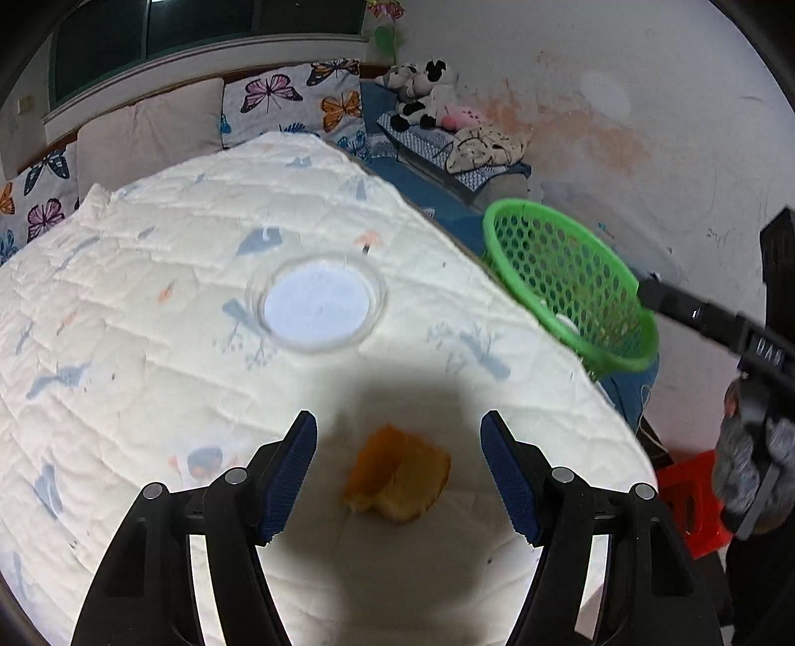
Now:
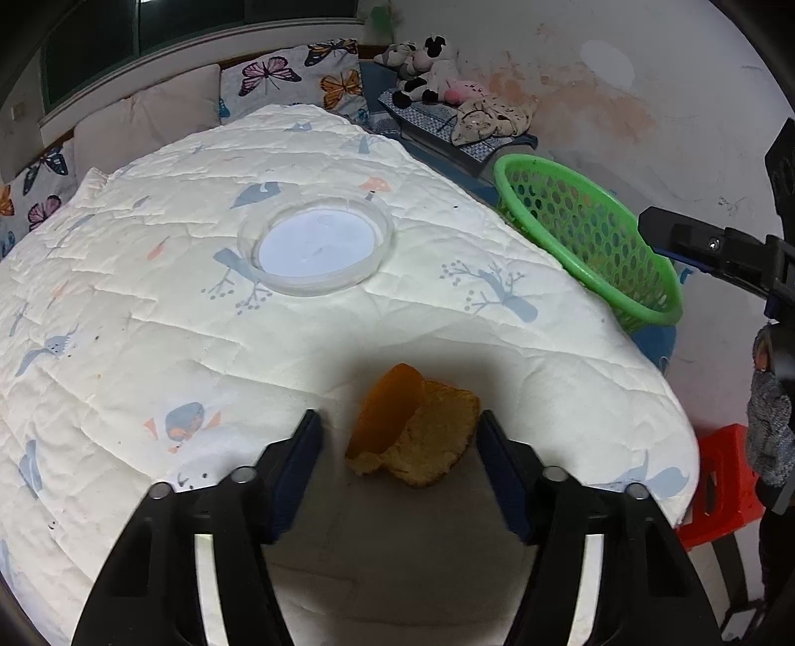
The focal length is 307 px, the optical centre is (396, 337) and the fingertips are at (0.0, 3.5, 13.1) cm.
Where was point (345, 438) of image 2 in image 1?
[343, 482]
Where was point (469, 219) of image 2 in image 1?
[455, 276]
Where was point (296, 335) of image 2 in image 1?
[301, 391]
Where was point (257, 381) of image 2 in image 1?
[268, 431]
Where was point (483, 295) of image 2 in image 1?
[462, 357]
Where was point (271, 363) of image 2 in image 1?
[280, 416]
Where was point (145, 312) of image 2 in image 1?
[160, 356]
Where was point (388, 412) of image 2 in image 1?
[378, 466]
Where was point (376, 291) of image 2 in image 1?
[369, 353]
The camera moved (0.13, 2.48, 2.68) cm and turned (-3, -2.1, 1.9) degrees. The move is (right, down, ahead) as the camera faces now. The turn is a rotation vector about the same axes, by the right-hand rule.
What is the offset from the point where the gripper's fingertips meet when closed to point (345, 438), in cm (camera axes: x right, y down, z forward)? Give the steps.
Match in image 1: (343, 482)
Lens distortion: too large to triangulate
Depth ≈ 11.9 cm
Right of the camera ≈ -2.1 cm
Down from the camera ≈ 4.1 cm
From the fingertips = (right, down, depth) - fingertips = (-2.1, 4.1, 11.9) - (0.0, 3.5, 13.1) = (-2.1, 0.6, -1.2) cm
Would the fingertips close on that exact spot? maybe
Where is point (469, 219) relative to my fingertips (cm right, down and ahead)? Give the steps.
Match in image 1: (455, 276)
Lens distortion: too large to triangulate
Depth ≈ 21.5 cm
Right of the camera ≈ 5.5 cm
Down from the camera ≈ -9.0 cm
From the fingertips = (right, down, depth) - fingertips = (5.5, -9.0, 21.5) - (0.0, 3.5, 13.1) = (5.5, -12.5, 8.4) cm
Would the fingertips close on that exact spot? no
